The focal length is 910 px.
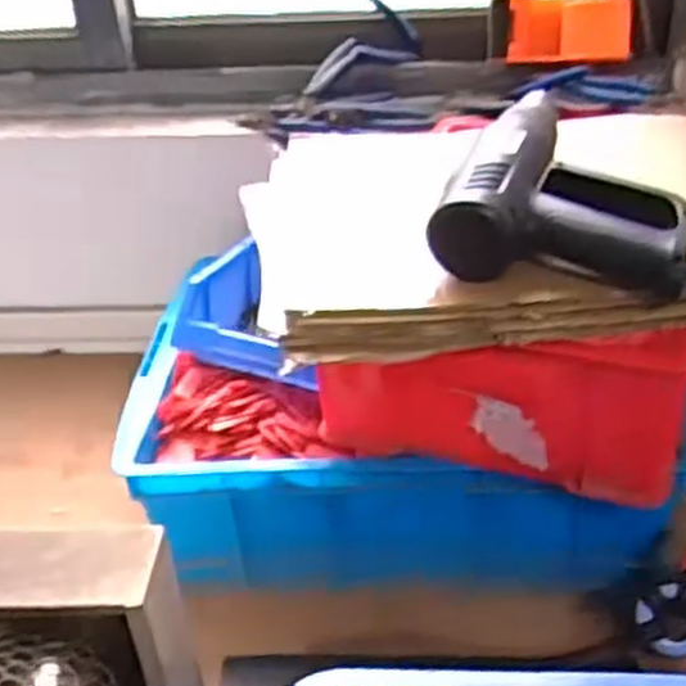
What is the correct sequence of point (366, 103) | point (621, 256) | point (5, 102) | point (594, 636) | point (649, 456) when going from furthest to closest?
point (5, 102)
point (366, 103)
point (594, 636)
point (649, 456)
point (621, 256)

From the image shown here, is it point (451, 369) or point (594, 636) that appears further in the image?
point (594, 636)

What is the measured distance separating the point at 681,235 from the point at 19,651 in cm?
51.1

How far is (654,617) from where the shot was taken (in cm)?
76.8

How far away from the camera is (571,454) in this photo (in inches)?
27.48

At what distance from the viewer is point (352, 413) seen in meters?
0.758

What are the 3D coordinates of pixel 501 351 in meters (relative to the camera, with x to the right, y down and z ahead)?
(0.113, 0.006, 0.646)

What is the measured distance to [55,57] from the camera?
113.4 cm

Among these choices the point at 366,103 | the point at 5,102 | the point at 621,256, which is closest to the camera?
the point at 621,256

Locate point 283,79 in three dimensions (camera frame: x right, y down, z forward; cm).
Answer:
(-7.1, -31.4, 110.8)

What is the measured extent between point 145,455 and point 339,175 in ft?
1.003

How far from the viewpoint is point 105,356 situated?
1.236 meters

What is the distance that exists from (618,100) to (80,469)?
730 millimetres

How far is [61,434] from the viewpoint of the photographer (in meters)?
1.114

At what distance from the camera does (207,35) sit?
3.715ft

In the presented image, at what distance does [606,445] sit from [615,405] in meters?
0.041

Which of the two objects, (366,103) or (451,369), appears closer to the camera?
(451,369)

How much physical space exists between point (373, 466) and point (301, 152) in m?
0.301

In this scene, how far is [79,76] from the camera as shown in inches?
44.96

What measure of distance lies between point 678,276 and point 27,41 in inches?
34.41

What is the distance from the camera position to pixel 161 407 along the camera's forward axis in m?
0.876

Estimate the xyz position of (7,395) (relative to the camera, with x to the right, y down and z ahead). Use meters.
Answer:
(-0.433, 0.068, 1.194)

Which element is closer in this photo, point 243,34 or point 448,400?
point 448,400
